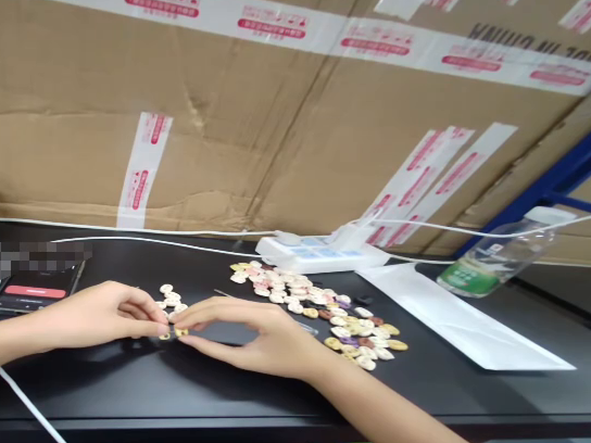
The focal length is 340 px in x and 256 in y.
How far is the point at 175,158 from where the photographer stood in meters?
0.518

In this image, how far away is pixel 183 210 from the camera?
0.558 metres

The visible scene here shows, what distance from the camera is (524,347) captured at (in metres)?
0.529

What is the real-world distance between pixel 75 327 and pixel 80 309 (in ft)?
0.062

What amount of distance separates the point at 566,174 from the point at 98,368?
0.808m

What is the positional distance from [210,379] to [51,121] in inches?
18.05

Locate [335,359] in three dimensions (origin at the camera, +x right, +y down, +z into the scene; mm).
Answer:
(35, 147, 300)

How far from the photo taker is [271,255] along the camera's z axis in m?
0.562

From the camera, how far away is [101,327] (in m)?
0.212

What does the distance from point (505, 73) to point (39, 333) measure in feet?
2.261

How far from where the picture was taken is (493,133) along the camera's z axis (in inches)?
27.95

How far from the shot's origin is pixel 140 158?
49.1cm

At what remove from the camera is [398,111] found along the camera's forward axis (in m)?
0.611

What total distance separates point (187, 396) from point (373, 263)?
0.443 meters

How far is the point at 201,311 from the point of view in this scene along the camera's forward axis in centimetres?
28.2

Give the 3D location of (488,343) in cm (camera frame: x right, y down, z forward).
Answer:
(21.0, 19.4, 51.0)

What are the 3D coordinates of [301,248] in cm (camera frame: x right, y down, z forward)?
(1.0, 5.3, 57.1)
